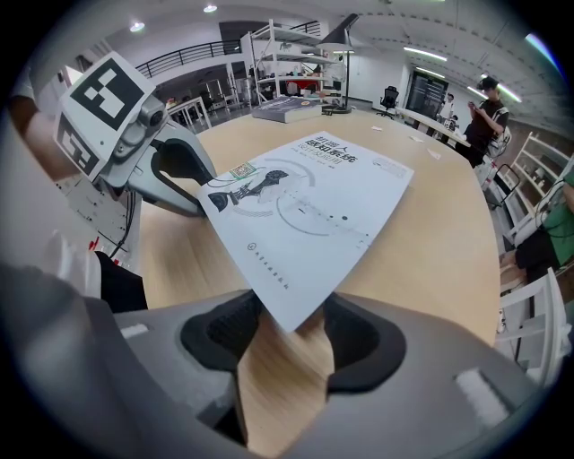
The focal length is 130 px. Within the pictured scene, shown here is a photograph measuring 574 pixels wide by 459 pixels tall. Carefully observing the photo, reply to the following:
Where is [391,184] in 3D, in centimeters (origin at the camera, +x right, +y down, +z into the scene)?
(13.5, -5.4, 15.3)

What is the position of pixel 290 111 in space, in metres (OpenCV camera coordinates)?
(0.001, -0.376, 0.373)

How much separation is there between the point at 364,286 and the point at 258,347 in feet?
0.325

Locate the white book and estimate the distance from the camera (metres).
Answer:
[314,202], 0.125 metres

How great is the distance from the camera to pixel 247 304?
0.080m

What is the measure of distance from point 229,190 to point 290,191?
75mm

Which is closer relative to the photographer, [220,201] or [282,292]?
[282,292]

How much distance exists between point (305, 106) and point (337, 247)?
0.544 meters

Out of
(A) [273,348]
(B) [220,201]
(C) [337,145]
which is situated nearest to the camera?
(A) [273,348]

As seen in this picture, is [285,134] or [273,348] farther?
[285,134]

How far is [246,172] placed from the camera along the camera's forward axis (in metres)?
0.174

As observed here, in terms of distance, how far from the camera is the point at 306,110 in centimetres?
40.1

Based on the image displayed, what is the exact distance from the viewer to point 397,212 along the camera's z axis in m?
0.149

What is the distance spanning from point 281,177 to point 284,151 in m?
0.070

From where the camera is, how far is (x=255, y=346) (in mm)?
82

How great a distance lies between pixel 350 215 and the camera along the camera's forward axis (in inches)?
4.94

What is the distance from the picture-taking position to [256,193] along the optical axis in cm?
15.1

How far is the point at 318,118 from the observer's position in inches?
16.45
